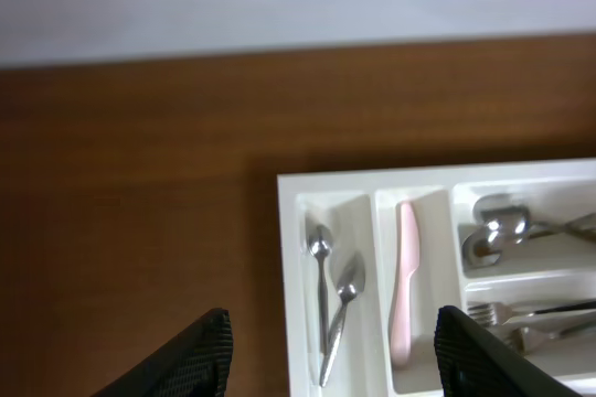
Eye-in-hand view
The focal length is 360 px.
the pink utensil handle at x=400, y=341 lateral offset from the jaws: 3 in to the right
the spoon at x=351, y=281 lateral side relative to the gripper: Right
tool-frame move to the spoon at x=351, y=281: 1 in to the right, 7 in down, 9 in forward
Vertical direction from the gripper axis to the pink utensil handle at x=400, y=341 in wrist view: Down
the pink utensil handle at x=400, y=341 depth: 15 in
